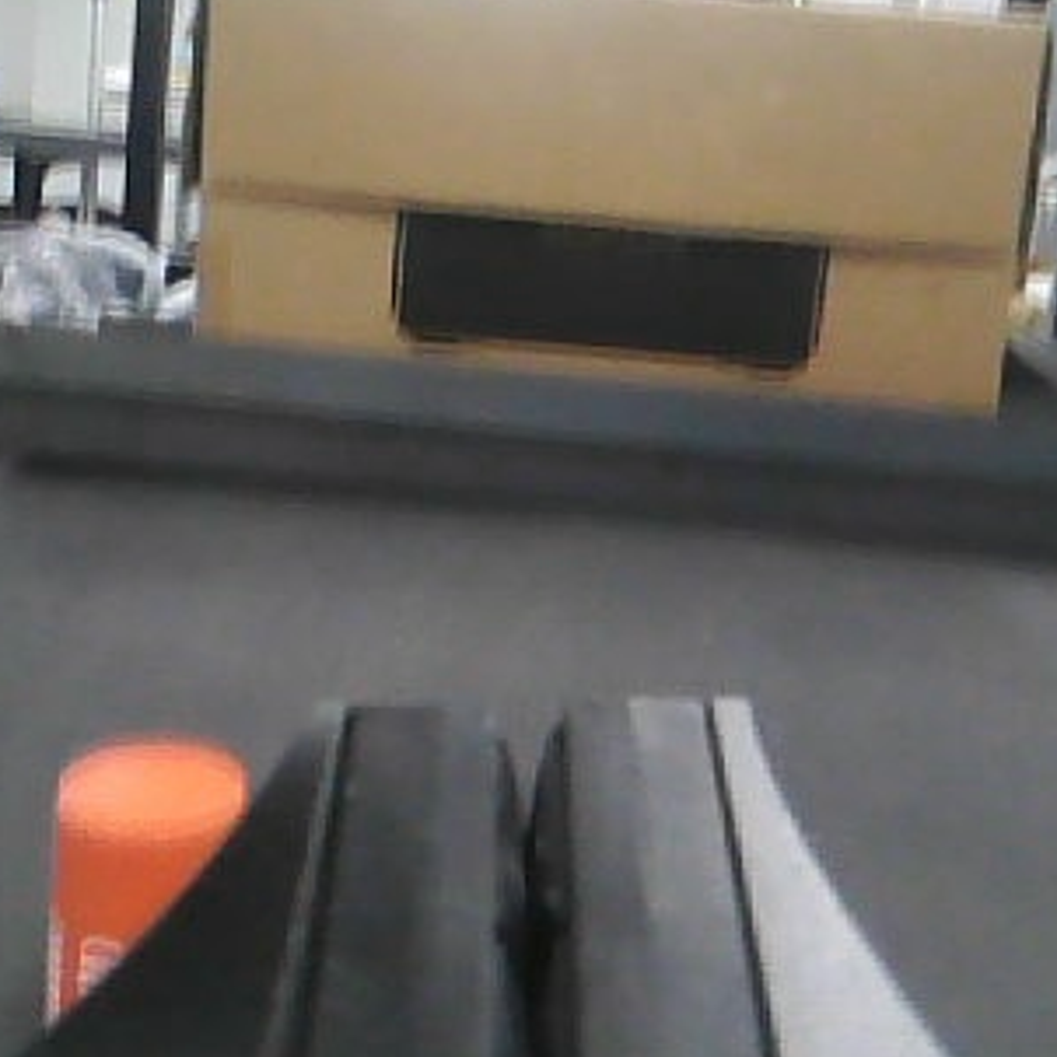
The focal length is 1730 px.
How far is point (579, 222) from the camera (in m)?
0.946
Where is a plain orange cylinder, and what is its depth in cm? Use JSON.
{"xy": [152, 810], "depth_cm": 40.0}
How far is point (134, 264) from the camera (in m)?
1.443
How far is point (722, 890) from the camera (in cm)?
9.2
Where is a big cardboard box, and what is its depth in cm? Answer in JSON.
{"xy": [523, 173], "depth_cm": 93.6}
